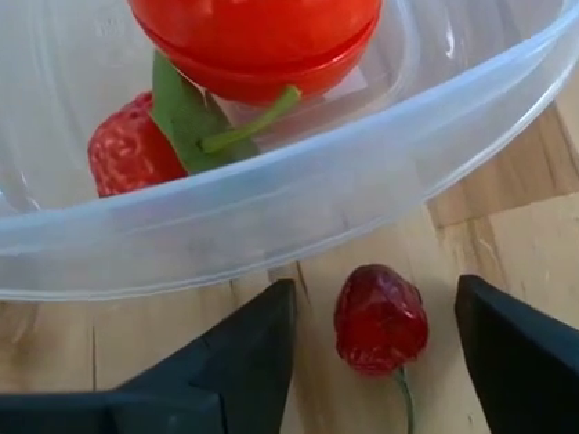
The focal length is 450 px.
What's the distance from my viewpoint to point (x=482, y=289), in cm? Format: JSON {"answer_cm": 9.0}
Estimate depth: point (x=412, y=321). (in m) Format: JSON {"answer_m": 0.085}
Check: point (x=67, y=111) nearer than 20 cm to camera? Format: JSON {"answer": true}
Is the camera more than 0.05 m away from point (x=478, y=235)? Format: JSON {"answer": true}
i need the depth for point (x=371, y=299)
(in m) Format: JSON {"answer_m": 0.087}
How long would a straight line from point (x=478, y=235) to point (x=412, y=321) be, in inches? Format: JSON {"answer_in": 1.1}
